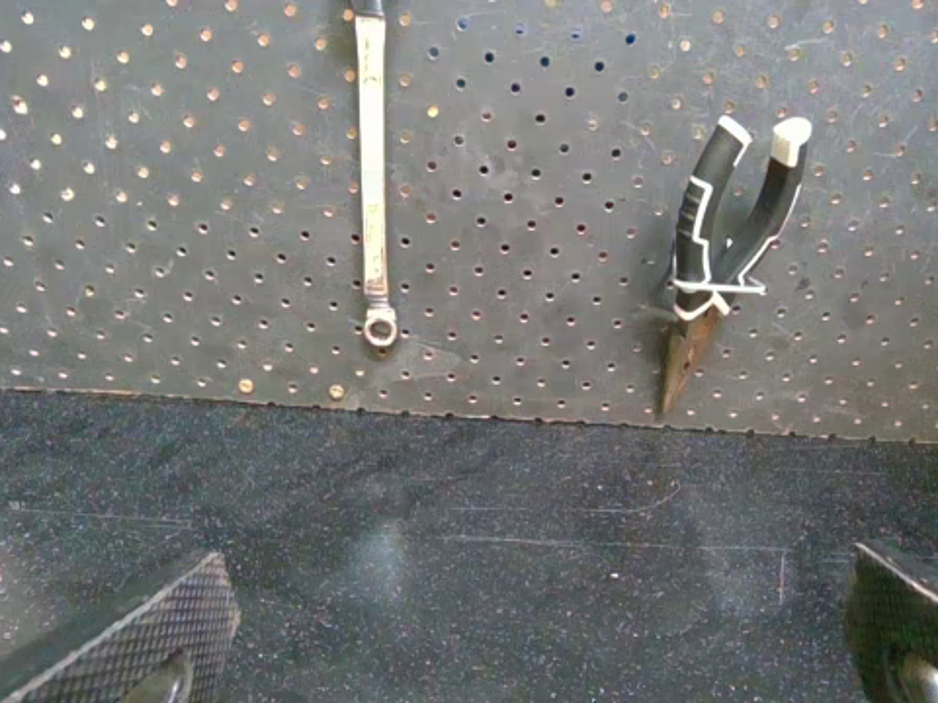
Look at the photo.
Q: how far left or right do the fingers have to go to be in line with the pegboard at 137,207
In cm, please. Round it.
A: Left: 22 cm.
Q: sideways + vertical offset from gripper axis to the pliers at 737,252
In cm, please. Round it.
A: Right: 9 cm; down: 2 cm.
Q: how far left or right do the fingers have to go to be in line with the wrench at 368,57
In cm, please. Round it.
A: Left: 9 cm.
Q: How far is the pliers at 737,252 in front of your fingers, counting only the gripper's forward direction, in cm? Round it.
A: Approximately 24 cm.
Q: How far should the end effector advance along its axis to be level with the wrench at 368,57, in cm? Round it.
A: Approximately 24 cm.
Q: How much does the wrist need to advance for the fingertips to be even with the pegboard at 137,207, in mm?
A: Approximately 242 mm.
